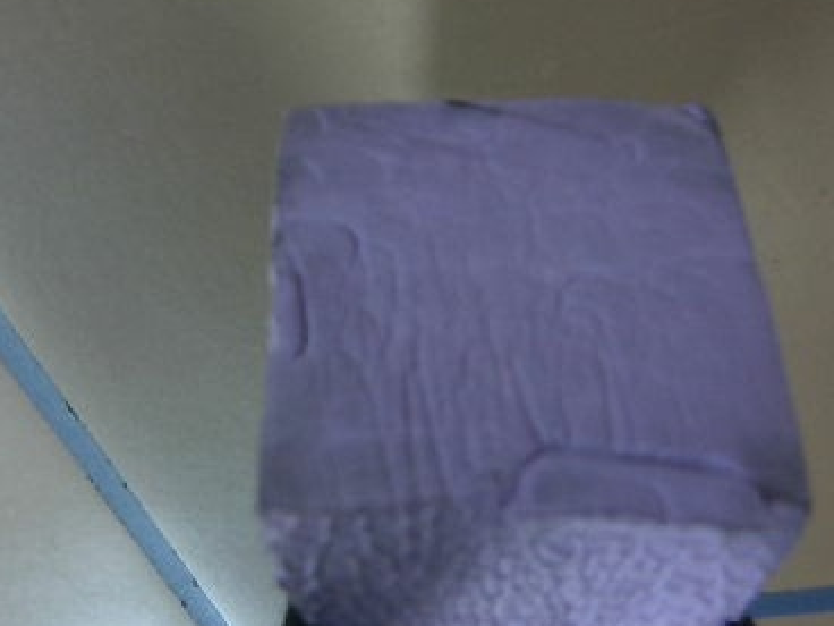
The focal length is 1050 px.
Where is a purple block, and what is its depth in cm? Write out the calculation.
Position in the image: (535, 463)
Endpoints: (267, 411), (795, 420)
Span in the image = sqrt((795 - 267)**2 + (420 - 411)**2) = 528 px
Real span ~ 5.8 cm
Depth = focal length * real span / span in the image = 1050 * 5.8 / 528 = 11.5 cm
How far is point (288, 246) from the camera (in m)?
0.128
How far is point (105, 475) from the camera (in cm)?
28.0
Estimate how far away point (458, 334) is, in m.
0.121
